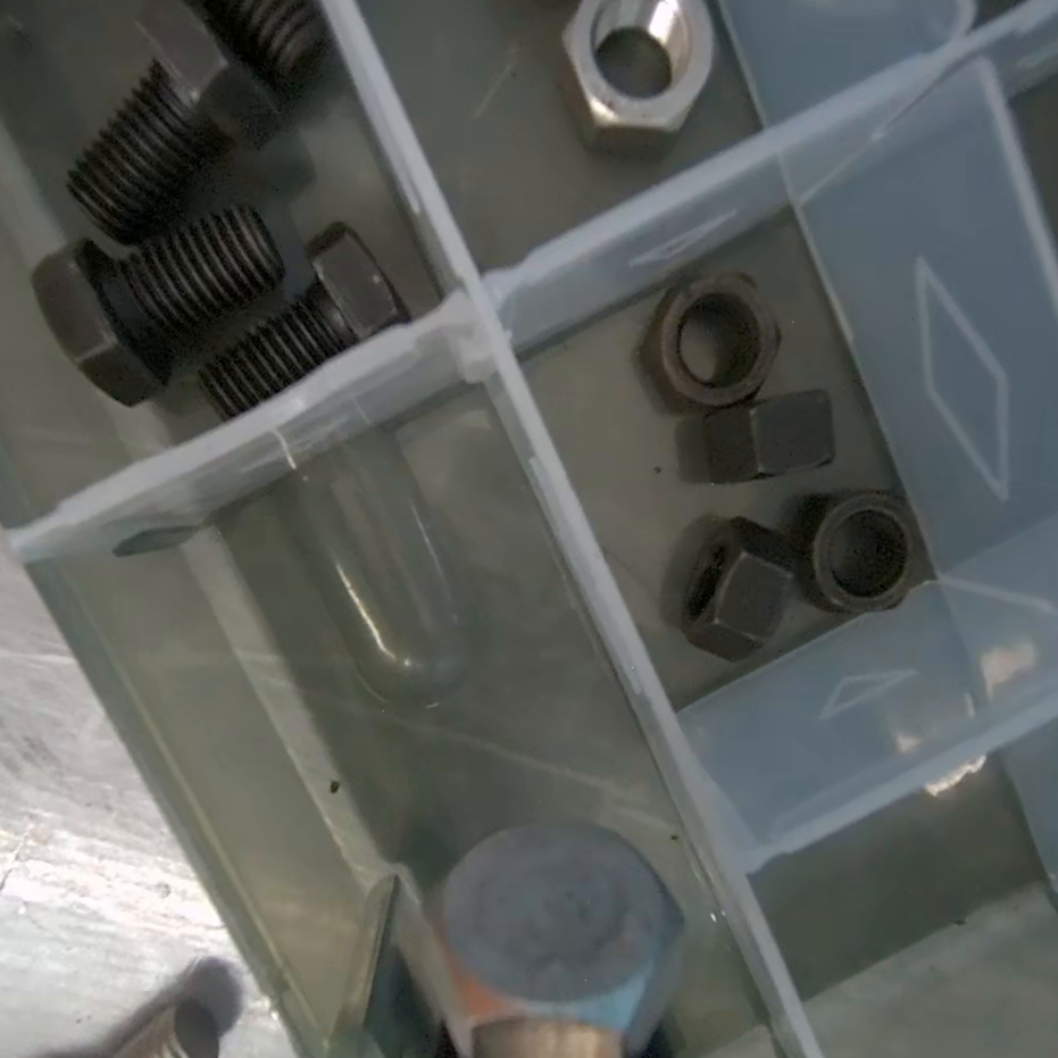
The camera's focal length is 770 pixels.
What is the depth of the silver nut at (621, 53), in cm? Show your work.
Real size: about 2.4 cm
Edge pixels: (565, 57), (713, 49)
Apparent size = sqrt((713 - 565)^2 + (57 - 49)^2) = 148 px
Distance = focal length * real size / apparent size = 770 * 2.4 / 148 = 12.5 cm
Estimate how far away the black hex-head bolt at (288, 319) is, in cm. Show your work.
Real size: about 3.2 cm
Edge pixels: (206, 366), (379, 268)
Apparent size = sqrt((379 - 206)^2 + (366 - 268)^2) = 199 px
Distance = focal length * real size / apparent size = 770 * 3.2 / 199 = 12.4 cm
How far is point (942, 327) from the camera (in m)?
0.115
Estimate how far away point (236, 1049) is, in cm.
15.9
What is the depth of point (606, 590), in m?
0.091
